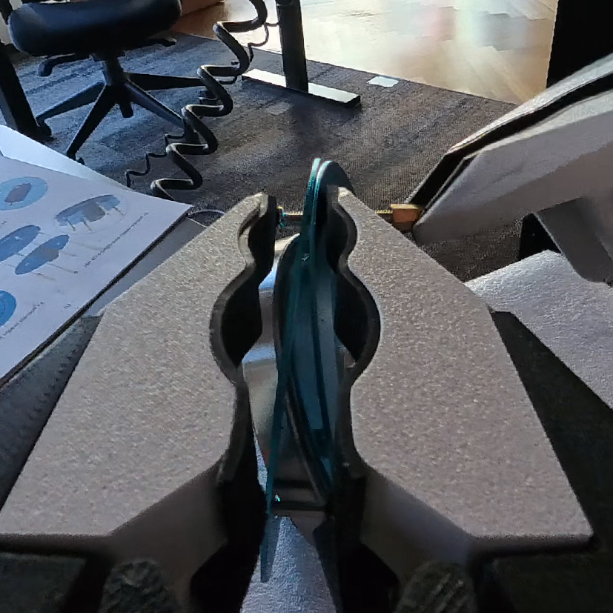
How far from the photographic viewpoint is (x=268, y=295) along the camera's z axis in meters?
0.14

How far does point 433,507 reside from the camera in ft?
0.23

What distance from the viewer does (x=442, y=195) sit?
147 millimetres

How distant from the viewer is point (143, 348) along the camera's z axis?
9.0 centimetres

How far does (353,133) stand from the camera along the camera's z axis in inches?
76.92

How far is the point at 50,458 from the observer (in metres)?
0.07
